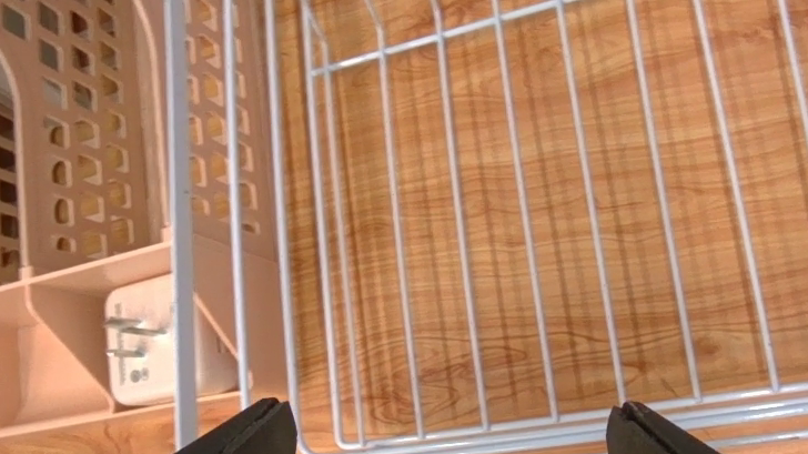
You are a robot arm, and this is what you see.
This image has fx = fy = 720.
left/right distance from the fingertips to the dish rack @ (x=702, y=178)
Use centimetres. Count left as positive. -11.3
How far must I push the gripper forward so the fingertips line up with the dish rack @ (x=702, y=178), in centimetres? 17.4
